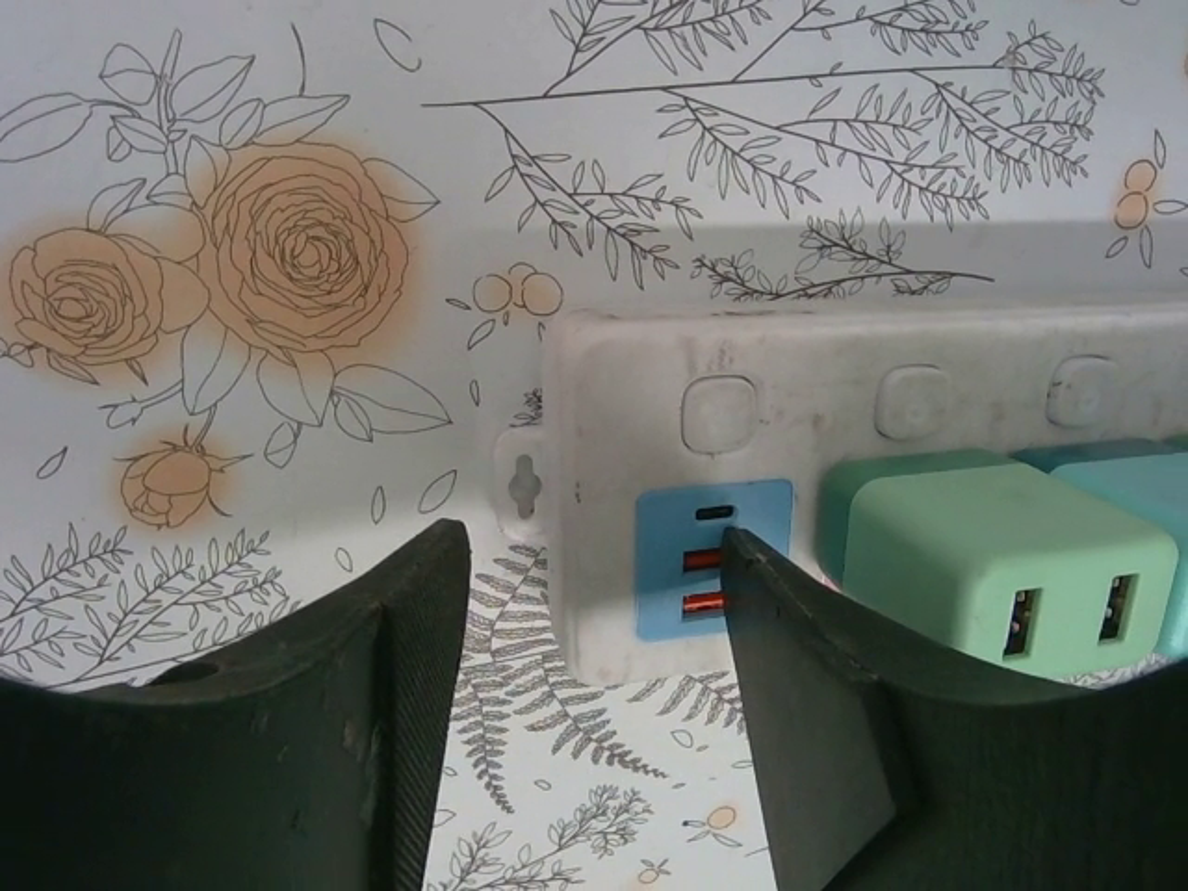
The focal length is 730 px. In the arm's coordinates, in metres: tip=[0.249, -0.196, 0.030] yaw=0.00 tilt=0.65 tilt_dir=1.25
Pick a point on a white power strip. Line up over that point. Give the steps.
White power strip: pixel (708, 398)
Going straight down, the gripper lands at: (592, 538)
Offset right in the picture ~ 0.021 m
Offset up in the picture ~ 0.029 m
Picture right, in the arm's axes = (cos(yaw), sin(yaw)) = (cos(0.00), sin(0.00)) = (1.000, 0.000)
Picture up, in the arm's axes = (-sin(yaw), cos(yaw)) = (0.000, 1.000)
Move = offset right * picture right + offset up * picture up = 0.021 * (1.000, 0.000) + 0.029 * (0.000, 1.000) = (0.021, 0.029) m
Goal = tip + move = (0.249, -0.196) + (0.021, 0.029) = (0.270, -0.167) m
Distance to move = sqrt(0.021**2 + 0.029**2) = 0.036 m
Lined up before the move (within 0.02 m)? 0.036 >= 0.02, so no
